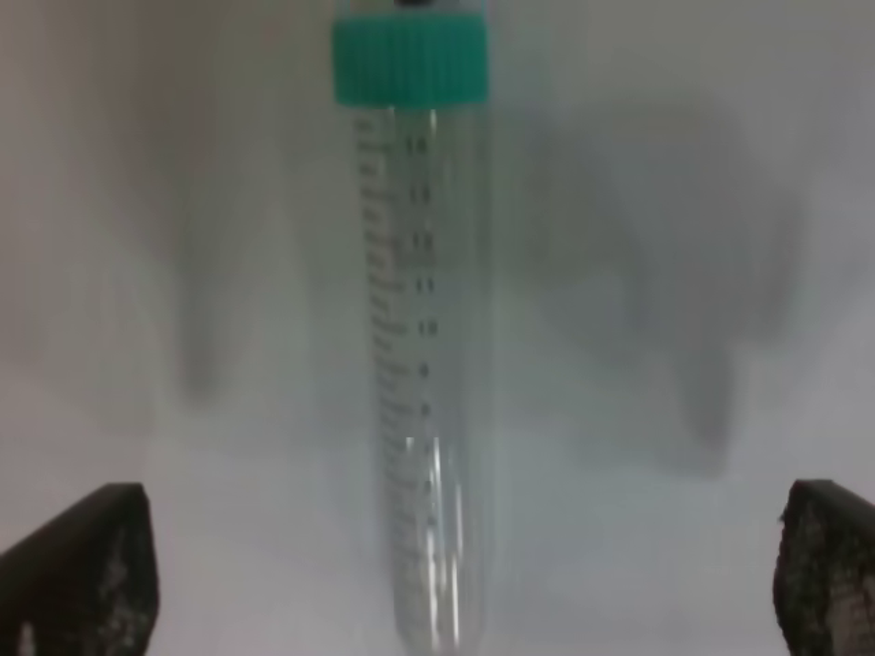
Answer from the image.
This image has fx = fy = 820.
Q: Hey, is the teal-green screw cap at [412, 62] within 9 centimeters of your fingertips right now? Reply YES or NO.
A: YES
